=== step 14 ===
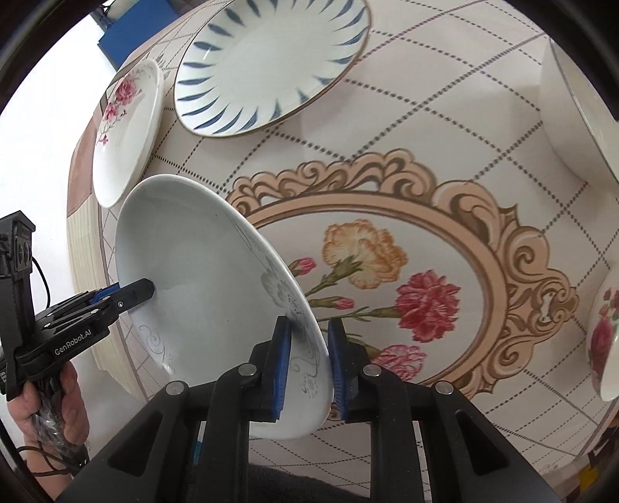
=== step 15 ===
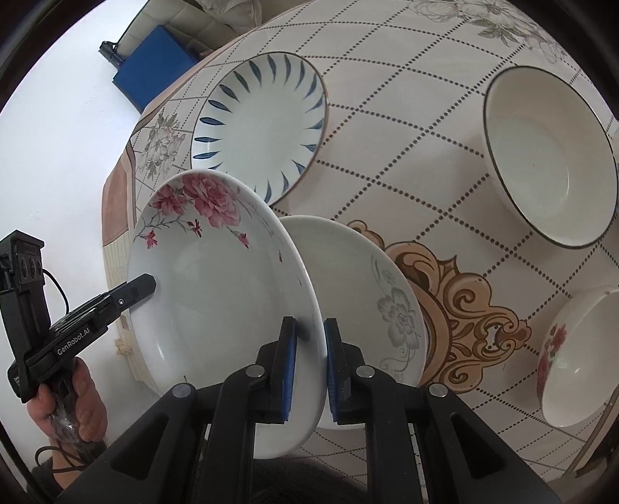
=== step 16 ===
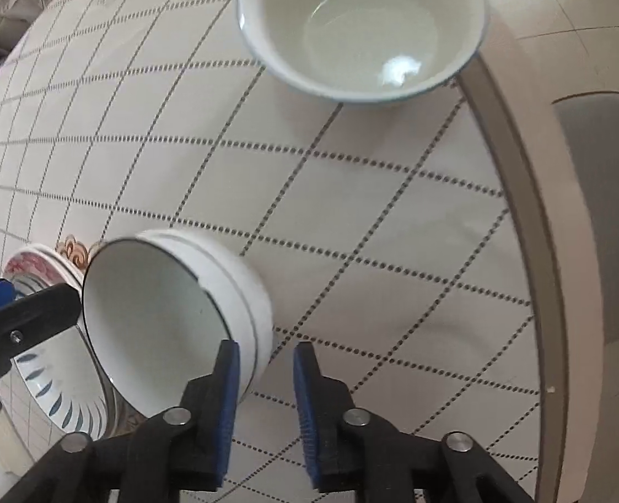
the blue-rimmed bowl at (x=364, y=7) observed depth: 6.7 inches
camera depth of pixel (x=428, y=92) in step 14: 4.7 inches
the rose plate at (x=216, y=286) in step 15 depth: 6.4 inches
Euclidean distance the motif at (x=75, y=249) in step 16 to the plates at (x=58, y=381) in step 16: 5.9 inches
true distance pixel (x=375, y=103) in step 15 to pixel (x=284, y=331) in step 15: 7.4 inches
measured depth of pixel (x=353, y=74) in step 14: 5.3 inches
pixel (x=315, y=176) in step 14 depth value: 6.4 inches
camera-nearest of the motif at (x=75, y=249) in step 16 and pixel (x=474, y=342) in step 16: Pixel (x=474, y=342) in step 16
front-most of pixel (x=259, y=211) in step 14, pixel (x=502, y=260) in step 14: Pixel (x=502, y=260) in step 14
